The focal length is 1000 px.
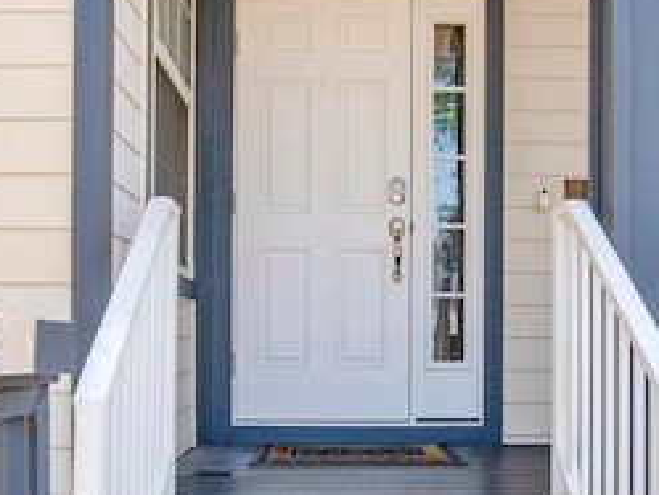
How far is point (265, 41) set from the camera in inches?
186

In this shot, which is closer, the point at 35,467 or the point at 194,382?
the point at 35,467

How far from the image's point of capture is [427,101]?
4718 millimetres

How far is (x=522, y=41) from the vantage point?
4.74 m

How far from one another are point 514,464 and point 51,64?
2.25m

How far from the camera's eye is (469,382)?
15.2ft

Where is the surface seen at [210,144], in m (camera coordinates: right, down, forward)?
(-0.54, -0.46, 4.62)

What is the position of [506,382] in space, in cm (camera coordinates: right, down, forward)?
(83, 64, 461)

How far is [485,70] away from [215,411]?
6.61 feet

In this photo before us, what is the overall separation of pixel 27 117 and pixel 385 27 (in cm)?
232

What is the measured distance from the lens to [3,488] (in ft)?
5.51

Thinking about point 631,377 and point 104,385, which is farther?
point 631,377

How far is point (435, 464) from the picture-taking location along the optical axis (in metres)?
3.77

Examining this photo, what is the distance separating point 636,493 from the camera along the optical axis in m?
2.25

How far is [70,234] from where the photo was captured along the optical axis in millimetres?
2774

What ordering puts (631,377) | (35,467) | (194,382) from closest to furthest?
1. (35,467)
2. (631,377)
3. (194,382)

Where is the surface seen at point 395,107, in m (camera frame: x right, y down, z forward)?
(0.31, -0.64, 4.71)

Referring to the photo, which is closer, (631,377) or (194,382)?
(631,377)

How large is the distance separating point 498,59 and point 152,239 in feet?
8.52

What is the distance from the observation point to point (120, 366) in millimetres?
2246

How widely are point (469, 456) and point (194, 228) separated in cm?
159

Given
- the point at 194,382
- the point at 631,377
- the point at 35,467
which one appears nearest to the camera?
the point at 35,467

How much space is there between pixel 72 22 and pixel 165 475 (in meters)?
1.27
